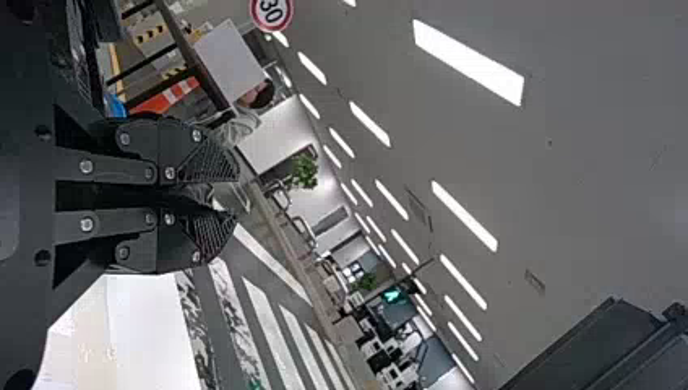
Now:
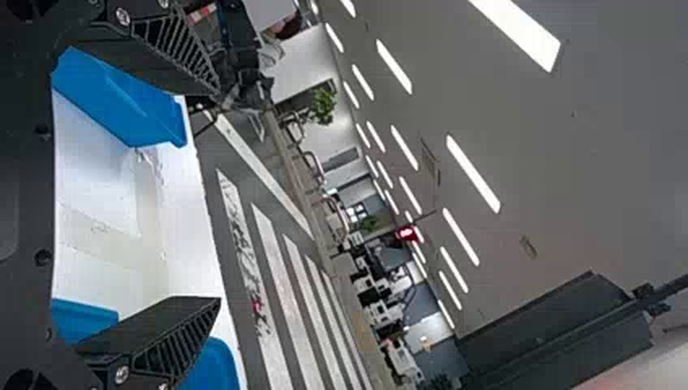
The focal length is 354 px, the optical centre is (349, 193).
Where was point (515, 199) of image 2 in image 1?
[508, 235]
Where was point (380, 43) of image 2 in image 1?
[353, 104]
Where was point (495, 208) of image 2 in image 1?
[492, 246]
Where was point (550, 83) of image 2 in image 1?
[521, 117]
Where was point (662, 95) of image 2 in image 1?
[631, 112]
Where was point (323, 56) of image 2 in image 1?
[301, 124]
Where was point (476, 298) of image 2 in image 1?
[490, 345]
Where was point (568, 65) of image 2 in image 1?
[537, 97]
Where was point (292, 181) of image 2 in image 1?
[284, 248]
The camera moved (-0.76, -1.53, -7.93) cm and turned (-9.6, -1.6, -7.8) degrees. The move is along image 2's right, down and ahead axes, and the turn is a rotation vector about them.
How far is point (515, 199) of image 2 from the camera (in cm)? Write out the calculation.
Match in image 1: (508, 235)
Lens distortion: small
Corrected for the turn = (508, 235) rotated by (9.6, 1.6, 7.8) degrees = (515, 198)
Parallax in y = 198 - 199 = -1 px, too small to triangulate
Depth by eye ≈ 398.5 cm
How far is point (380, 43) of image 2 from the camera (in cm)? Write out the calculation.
Match in image 1: (353, 104)
Lens distortion: small
Corrected for the turn = (353, 104) rotated by (9.6, 1.6, 7.8) degrees = (380, 40)
Parallax in y = 40 - 43 = -3 px, too small to triangulate
Depth by eye ≈ 592.3 cm
